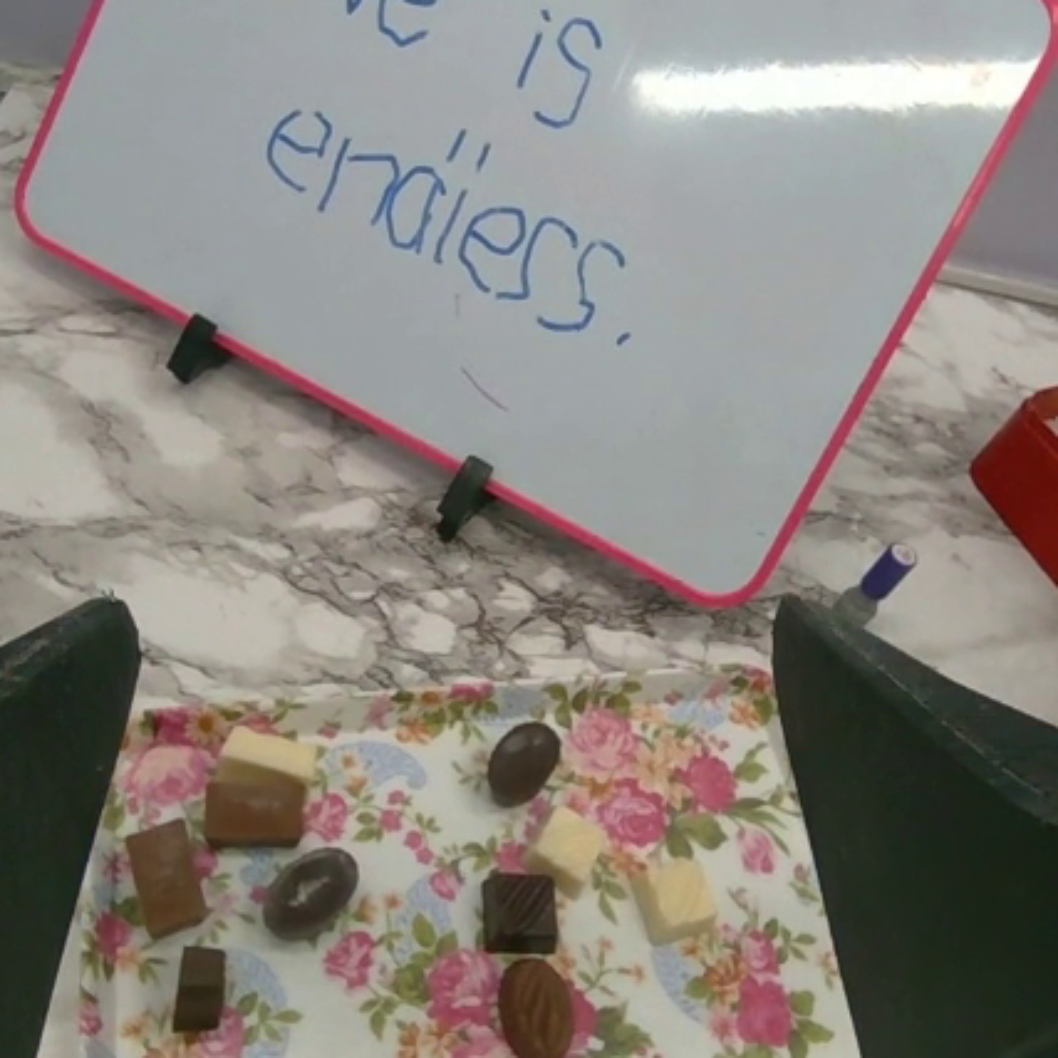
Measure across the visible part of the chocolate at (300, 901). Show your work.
Physical span: about 3.6 cm
Edge pixels: (270, 932), (347, 855)
Apparent span = sqrt((347 - 270)^2 + (932 - 855)^2) = 109 px
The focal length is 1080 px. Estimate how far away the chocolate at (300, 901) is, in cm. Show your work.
Distance = focal length * physical span / apparent span = 1080 * 3.6 / 109 = 35.7 cm
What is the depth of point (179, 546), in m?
0.476
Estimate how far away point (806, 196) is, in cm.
46.4
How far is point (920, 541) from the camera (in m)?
0.582
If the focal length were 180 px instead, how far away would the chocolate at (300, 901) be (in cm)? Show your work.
Distance = focal length * physical span / apparent span = 180 * 3.6 / 109 = 5.9 cm
